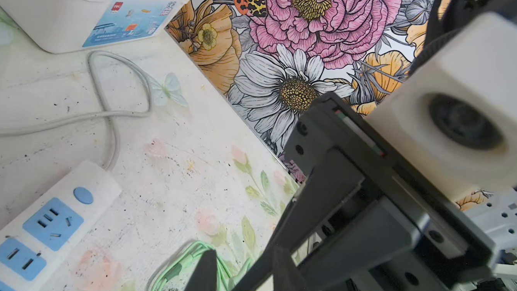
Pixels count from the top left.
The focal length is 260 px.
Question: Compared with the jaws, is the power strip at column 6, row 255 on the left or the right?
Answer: left

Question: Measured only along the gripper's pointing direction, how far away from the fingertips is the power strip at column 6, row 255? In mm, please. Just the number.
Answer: 71

